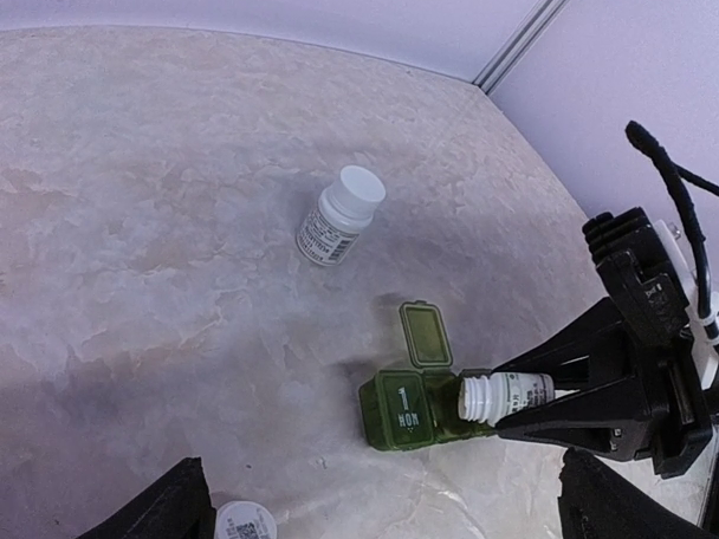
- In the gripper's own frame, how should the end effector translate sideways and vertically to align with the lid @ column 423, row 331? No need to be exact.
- Right: 2 centimeters, then down: 5 centimeters.
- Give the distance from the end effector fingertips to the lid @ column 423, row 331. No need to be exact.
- 15 centimeters.
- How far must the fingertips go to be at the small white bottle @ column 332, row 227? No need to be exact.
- 16 centimeters.
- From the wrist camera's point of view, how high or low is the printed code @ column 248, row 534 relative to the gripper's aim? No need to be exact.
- Down: 7 centimeters.
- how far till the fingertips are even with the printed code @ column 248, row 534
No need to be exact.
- 2 centimeters.
